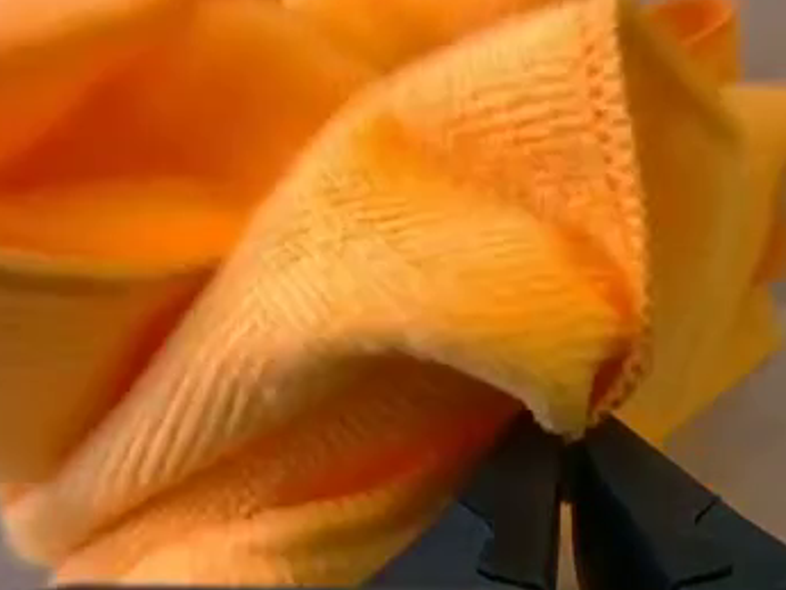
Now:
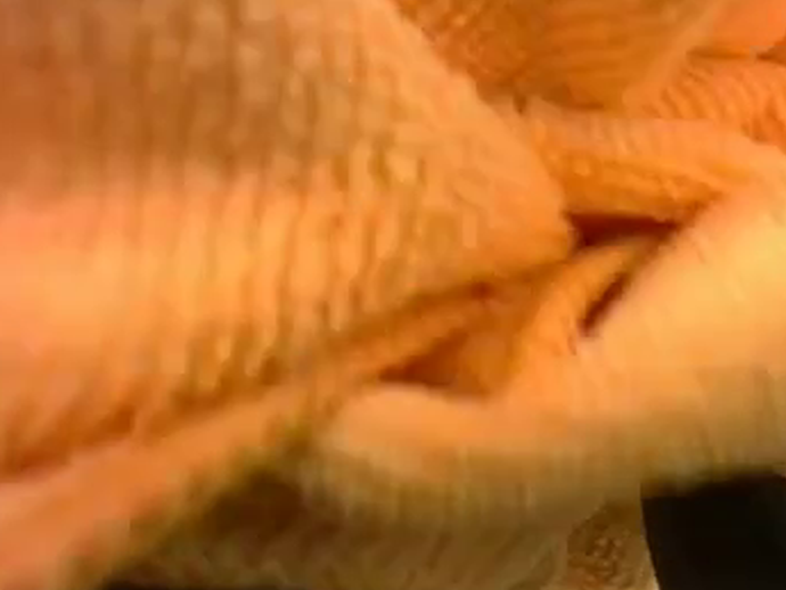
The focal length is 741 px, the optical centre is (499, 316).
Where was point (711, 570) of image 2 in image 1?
on the gripper
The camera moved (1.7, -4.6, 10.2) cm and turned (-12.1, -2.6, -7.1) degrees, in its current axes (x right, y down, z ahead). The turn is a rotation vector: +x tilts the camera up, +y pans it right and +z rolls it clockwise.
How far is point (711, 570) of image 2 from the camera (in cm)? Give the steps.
Same point in image 1: it moves with the camera, so can't triangulate
Estimated depth ≈ 7.8 cm
